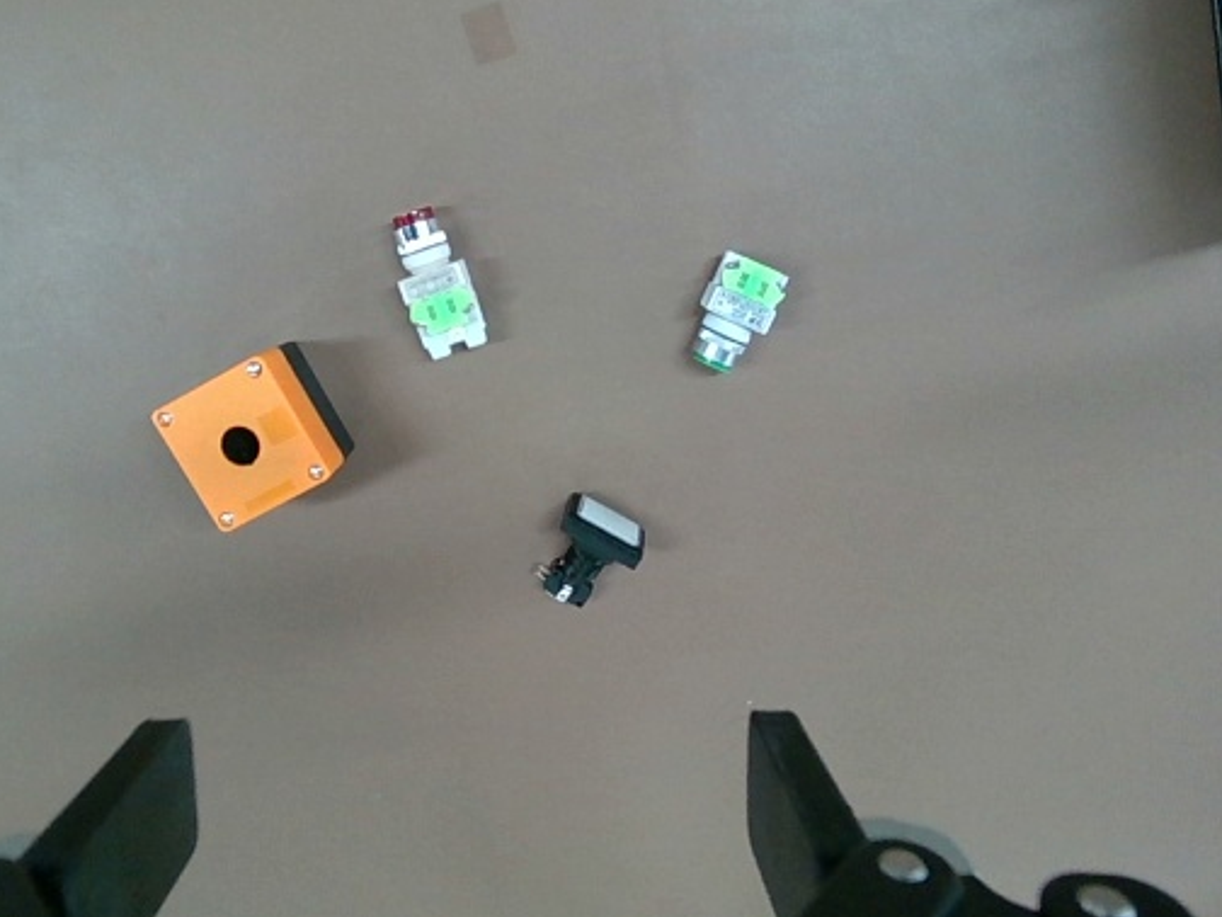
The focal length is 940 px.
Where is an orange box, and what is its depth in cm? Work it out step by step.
Pixel: (255, 437)
Endpoints: (188, 475), (325, 398)
Size in the image = √((325 - 188)² + (475 - 398)²) = 157 px
Physical size ≈ 8.6 cm
Depth = focal length · physical size / size in the image = 940 · 8.6 / 157 = 51.5 cm
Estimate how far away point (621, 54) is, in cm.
52.2
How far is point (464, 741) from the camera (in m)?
0.601
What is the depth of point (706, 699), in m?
0.591
